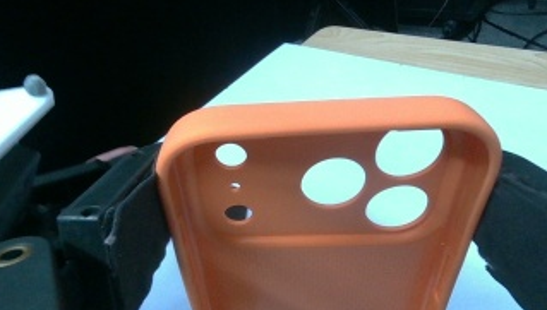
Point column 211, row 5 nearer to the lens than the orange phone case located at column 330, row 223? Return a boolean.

False

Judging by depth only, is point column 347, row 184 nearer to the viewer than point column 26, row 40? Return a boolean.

True

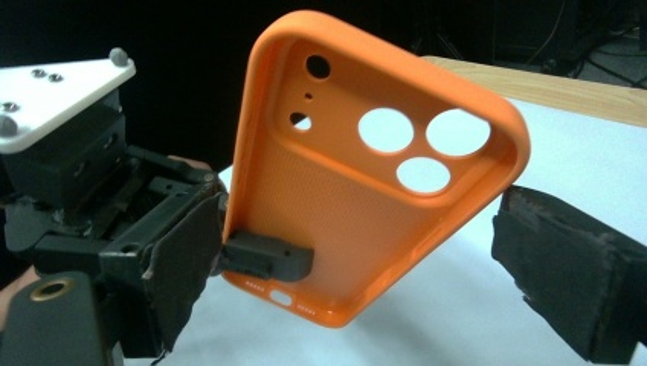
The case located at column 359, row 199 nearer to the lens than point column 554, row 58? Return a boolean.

True

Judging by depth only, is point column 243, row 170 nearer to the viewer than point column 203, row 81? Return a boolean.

True

